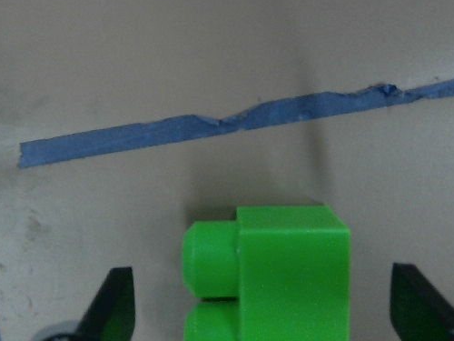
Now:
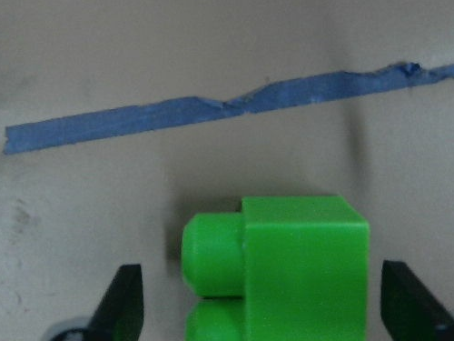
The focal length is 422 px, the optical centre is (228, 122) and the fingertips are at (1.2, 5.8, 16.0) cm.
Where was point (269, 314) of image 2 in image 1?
[262, 314]
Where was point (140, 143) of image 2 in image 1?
[143, 157]
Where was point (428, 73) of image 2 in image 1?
[404, 93]
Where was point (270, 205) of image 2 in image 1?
[262, 214]
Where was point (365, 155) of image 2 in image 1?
[348, 168]
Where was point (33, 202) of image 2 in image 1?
[44, 212]
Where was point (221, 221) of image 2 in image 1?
[217, 228]
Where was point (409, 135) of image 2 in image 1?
[389, 150]
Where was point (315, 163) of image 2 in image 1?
[303, 175]
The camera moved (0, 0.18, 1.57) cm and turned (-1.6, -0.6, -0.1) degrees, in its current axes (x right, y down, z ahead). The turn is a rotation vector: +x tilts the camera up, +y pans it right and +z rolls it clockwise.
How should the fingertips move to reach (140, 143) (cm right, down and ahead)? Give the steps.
In image 1: (143, 157)
Lens distortion: small
Corrected for the turn = (143, 157) rotated by (1.6, 0.6, 0.1) degrees = (148, 145)
Shift in x = 148 - 140 = 8 px, too small to triangulate
Depth by eye: about 15.9 cm
Right of the camera = (x - centre x) * depth / focal length = (140 - 228) * 15.9 / 422 = -3.3 cm
Down from the camera = (y - centre y) * depth / focal length = (143 - 122) * 15.9 / 422 = 0.8 cm
Offset = (right, down, depth) - fingertips = (-3.3, 0.8, 15.9) - (1.2, 5.8, 16.0) = (-4.5, -5.0, -0.1) cm
Is that point where the fingertips would close? no
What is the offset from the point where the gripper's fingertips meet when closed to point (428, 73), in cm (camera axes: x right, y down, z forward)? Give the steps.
In image 1: (404, 93)
Lens distortion: small
Corrected for the turn = (404, 93) rotated by (1.6, 0.6, 0.1) degrees = (410, 81)
Shift in x = 410 - 428 = -18 px
Pixels from centre = 410 - 228 = 182 px
Depth = (focal length * move right - pixels from centre * move ahead) / shift = (422 * 0 - 182 * 1.57) / (-18) = (0 - 285.74) / (-18) = -285.74 / (-18) = 15.9 cm
Right of the camera = (x - centre x) * depth / focal length = (428 - 228) * 15.9 / 422 = 7.5 cm
Down from the camera = (y - centre y) * depth / focal length = (73 - 122) * 15.9 / 422 = -1.8 cm
Offset = (right, down, depth) - fingertips = (7.5, -1.8, 15.9) - (1.2, 5.8, 16.0) = (6.3, -7.6, -0.1) cm
Is that point where the fingertips would close? no
